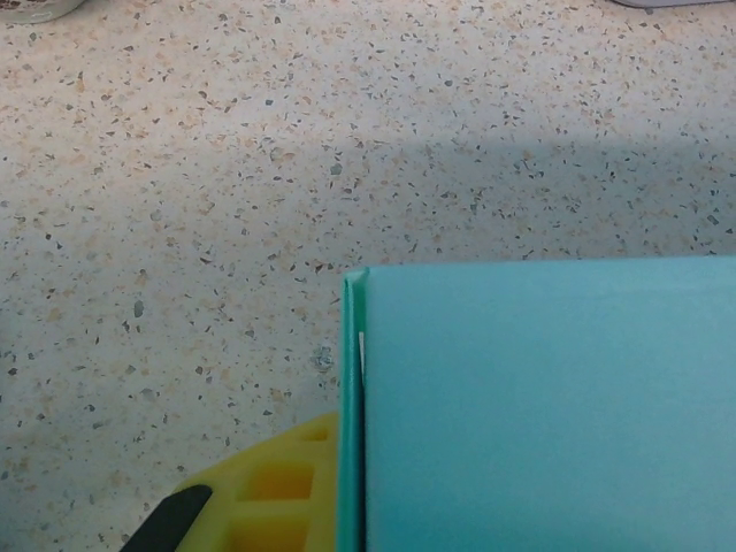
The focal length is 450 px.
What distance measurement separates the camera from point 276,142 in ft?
0.561

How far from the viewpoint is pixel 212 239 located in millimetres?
158

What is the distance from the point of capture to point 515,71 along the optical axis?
19.1 cm

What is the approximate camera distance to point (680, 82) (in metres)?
0.199

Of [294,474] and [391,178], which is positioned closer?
[294,474]

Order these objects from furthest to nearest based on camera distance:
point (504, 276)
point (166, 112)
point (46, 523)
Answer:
point (166, 112), point (46, 523), point (504, 276)

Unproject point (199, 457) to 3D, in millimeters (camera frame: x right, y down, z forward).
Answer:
(-52, 57, 139)

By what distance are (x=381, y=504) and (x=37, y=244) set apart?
0.158 meters

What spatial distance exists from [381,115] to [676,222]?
0.127 meters

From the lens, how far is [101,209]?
0.515 ft

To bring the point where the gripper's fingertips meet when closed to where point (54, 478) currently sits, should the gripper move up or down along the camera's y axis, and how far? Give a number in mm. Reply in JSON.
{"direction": "down", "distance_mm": 27}

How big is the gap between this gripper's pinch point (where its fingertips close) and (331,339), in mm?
63

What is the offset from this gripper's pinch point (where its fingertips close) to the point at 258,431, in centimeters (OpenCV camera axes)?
(-3.6, 1.6, 4.9)

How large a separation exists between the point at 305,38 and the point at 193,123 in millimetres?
59

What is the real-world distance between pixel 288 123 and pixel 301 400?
10.4 cm

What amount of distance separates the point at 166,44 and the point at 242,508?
0.184 meters

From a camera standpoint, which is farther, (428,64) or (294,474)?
(428,64)

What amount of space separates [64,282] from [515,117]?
0.180 meters

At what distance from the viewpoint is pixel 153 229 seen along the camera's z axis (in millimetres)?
157

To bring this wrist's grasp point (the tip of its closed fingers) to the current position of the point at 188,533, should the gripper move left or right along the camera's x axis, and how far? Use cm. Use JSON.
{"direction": "left", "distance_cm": 2.2}

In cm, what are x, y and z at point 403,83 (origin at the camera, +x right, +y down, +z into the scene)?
(1.4, -7.9, 18.4)

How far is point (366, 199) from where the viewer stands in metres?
0.168

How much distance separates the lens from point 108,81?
171mm

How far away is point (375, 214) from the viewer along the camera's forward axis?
0.167m

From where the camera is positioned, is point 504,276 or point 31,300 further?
point 31,300

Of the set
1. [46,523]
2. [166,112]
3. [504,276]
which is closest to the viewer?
[504,276]

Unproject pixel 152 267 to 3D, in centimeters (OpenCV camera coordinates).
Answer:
(-7.4, -0.3, 15.3)
